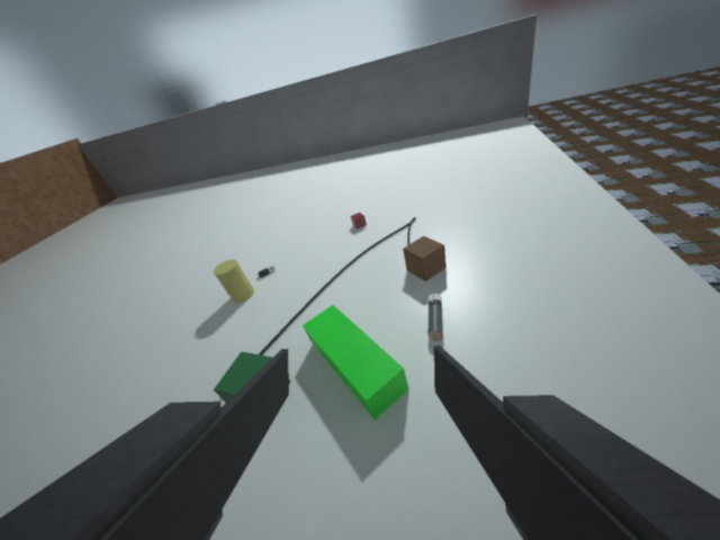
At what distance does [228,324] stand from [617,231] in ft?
2.007

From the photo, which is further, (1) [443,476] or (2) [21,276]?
(2) [21,276]

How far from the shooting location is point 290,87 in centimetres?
101.1

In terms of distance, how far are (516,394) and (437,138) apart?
89.3cm

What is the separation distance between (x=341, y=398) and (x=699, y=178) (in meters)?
2.830

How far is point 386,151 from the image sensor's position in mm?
1005

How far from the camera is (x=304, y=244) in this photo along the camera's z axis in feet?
2.062

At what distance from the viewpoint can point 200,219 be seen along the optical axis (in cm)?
90.6

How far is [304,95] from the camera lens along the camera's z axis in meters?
1.020

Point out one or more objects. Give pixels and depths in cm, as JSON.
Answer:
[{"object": "block", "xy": [357, 360], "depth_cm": 31.7}, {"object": "cylinder", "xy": [234, 280], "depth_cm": 49.4}, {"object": "battery", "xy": [434, 317], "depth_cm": 36.6}, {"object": "USB stick", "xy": [266, 271], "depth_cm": 56.4}]

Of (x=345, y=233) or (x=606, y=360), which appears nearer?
(x=606, y=360)

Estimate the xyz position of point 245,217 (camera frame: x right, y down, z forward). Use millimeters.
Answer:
(-322, -147, 832)

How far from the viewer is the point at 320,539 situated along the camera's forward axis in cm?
23.8

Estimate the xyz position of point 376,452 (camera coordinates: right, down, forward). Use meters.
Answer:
(0.015, 0.173, 0.279)

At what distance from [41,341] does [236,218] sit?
47.5 cm

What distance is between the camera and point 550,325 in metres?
0.340

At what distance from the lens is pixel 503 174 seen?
66.3 cm
